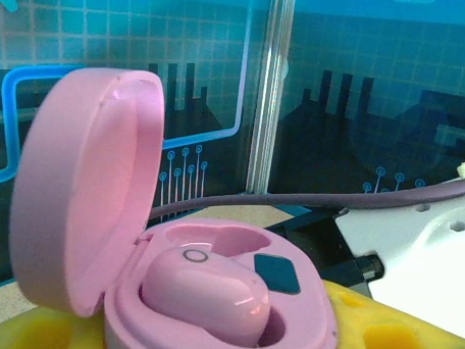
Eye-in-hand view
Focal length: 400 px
- If a strip of tape covers one side edge of the picture far enough to hide the lid but not the pink earbud at x=195, y=286, which edge is it on: right or left?
- left
- Was the camera aimed too far right to have the lid centred?
- yes
- Splitting the photo down the middle, which half would be safe to throw away if the part of the pink charging case at x=84, y=250 is needed, right or left?
- right
- Compared with the right side of the image, does the left side show more or less of the pink charging case at x=84, y=250?
- more
